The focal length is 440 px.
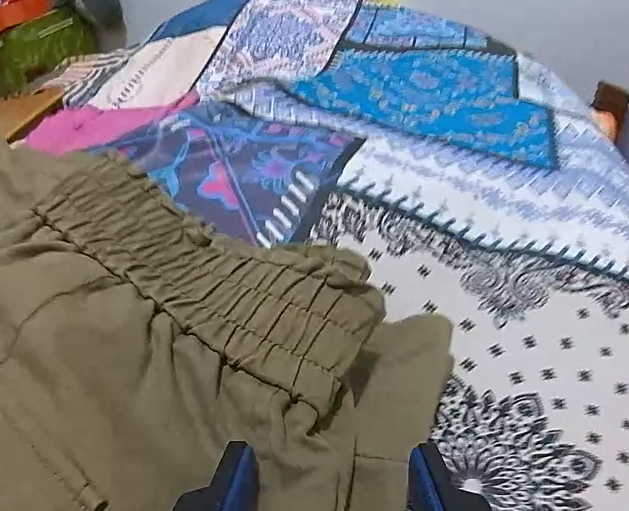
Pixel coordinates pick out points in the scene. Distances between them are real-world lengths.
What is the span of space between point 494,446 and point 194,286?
13.1 centimetres

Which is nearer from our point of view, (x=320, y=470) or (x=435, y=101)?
(x=320, y=470)

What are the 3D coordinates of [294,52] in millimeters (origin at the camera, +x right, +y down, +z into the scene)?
(-28, -270, 547)

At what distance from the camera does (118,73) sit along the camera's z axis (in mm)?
594

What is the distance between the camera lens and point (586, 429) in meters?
0.15

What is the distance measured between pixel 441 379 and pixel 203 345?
3.43 inches

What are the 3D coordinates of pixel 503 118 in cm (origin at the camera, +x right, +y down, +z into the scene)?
(16.5, -13.0, 36.2)

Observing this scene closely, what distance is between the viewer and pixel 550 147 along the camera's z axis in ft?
1.07

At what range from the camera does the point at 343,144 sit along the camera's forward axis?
28.6 cm

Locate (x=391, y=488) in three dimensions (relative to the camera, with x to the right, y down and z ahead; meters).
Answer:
(0.024, 0.072, 0.124)

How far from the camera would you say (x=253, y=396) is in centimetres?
13.1

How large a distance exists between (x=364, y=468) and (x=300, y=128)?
0.758 ft

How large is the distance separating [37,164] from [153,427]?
0.663ft

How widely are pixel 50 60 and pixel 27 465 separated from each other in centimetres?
166.5

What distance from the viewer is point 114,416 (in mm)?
119

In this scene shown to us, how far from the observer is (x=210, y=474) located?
113 millimetres

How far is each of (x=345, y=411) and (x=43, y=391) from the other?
9.9cm

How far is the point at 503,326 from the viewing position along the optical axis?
0.20 metres

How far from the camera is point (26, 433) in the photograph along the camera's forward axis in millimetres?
104

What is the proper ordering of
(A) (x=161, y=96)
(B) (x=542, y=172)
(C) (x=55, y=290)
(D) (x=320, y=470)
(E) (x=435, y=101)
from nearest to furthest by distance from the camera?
1. (D) (x=320, y=470)
2. (C) (x=55, y=290)
3. (B) (x=542, y=172)
4. (E) (x=435, y=101)
5. (A) (x=161, y=96)

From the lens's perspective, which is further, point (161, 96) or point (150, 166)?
point (161, 96)

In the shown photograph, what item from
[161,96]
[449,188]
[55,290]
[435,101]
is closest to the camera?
[55,290]
